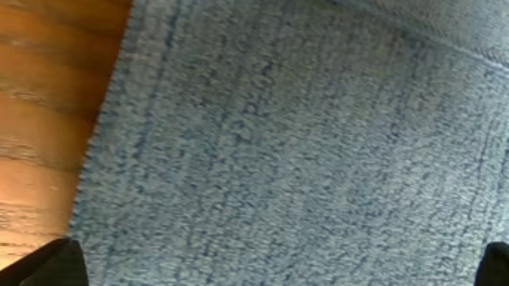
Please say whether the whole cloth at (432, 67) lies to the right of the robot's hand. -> yes
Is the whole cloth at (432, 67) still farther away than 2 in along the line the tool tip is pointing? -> yes
